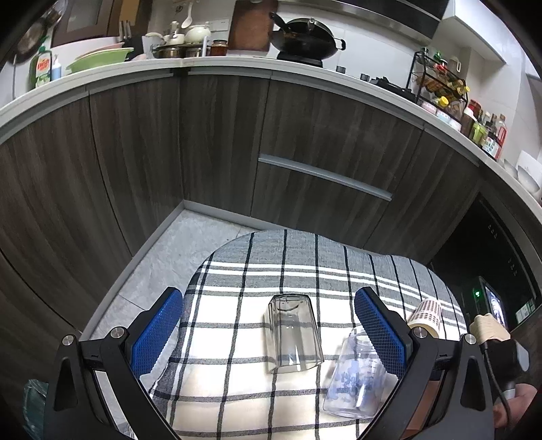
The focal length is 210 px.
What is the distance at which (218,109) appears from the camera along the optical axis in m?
0.72

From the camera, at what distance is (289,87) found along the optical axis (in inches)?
23.93

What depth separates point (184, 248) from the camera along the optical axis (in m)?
0.96

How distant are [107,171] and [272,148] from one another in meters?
0.62

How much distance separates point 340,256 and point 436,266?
839 millimetres

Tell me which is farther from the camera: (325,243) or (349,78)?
(349,78)

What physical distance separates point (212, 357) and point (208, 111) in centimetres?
84.0

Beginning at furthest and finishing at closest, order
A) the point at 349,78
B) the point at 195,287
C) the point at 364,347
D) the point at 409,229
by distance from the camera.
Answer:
the point at 409,229 > the point at 349,78 > the point at 195,287 > the point at 364,347

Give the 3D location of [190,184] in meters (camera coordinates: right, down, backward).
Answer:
(-0.402, -0.235, -1.004)

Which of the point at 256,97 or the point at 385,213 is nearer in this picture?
the point at 256,97

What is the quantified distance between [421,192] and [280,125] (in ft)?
2.16

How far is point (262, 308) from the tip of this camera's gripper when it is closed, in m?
0.18

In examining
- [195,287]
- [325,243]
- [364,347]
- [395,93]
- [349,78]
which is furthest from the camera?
[395,93]

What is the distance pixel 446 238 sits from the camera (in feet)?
2.49

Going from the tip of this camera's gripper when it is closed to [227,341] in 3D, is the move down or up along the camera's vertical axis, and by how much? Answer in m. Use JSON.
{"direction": "down", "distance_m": 0.115}

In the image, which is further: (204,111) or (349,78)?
(204,111)

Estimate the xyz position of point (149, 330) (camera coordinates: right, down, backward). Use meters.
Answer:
(-0.050, 0.042, -0.070)

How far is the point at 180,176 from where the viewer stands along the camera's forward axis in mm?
960

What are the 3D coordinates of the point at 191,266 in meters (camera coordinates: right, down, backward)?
(-0.351, 0.166, -0.896)

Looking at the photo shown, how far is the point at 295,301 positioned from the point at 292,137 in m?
0.66

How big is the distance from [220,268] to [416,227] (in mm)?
935

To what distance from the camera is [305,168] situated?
31.71 inches

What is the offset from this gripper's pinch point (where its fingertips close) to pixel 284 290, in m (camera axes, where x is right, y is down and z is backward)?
(0.025, 0.062, -0.195)

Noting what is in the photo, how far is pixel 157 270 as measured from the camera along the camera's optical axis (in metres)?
0.84

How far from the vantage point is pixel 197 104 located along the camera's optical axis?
28.08 inches

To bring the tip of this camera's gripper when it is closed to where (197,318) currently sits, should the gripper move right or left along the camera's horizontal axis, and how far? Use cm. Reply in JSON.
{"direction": "left", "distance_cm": 10.0}

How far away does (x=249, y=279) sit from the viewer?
33.0 cm
